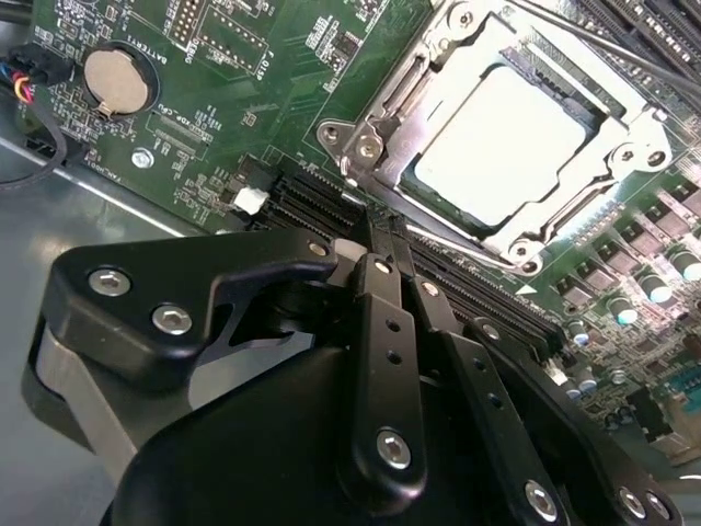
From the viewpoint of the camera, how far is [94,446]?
6.7cm

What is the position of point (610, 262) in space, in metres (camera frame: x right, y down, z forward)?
(0.098, 0.001, 0.162)

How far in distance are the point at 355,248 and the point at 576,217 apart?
8.2 cm

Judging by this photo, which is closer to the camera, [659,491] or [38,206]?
[659,491]

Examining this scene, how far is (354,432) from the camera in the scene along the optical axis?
0.205ft

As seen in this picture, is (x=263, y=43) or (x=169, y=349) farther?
(x=263, y=43)

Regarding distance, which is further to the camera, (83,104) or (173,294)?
(83,104)

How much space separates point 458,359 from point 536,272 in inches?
3.82

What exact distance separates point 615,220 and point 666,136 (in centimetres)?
3.2

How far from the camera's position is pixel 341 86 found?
0.454 feet

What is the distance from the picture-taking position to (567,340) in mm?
186

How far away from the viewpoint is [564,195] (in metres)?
0.148

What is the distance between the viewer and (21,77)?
125 mm

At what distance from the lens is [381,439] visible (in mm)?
63

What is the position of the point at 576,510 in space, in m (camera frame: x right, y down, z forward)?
(0.043, 0.047, 0.081)

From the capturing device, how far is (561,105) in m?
0.131

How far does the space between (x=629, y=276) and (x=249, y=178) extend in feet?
0.498

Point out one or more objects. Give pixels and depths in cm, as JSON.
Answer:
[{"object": "cpu cover", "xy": [619, 148], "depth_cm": 13.6}, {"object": "coin battery", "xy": [115, 80], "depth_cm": 13.6}]
